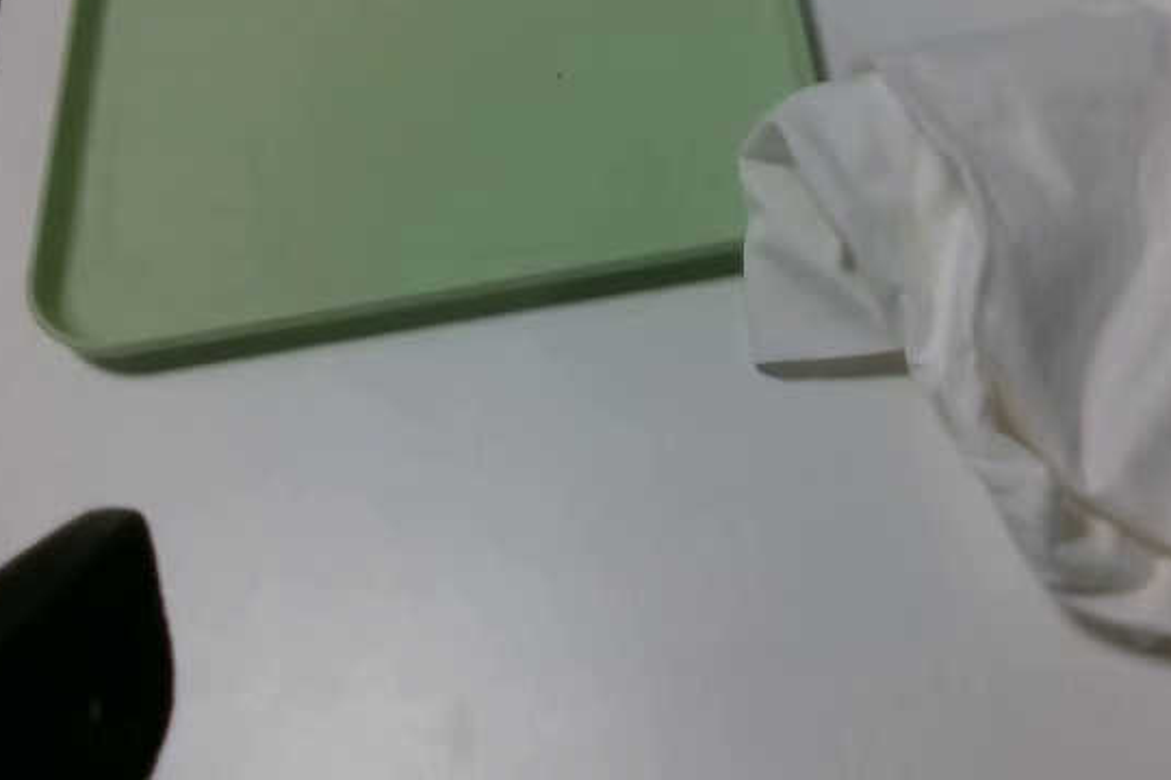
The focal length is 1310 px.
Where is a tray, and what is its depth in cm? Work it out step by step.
Position in the image: (430, 24)
Endpoints: (68, 55), (818, 55)
Span in pixels = 818 - 68 = 750 px
Real span ≈ 22.7 cm
Depth = focal length × real span / span in pixels = 1310 × 22.7 / 750 = 39.6 cm
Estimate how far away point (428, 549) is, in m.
0.319
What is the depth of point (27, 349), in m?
0.362
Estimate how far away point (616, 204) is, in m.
0.363
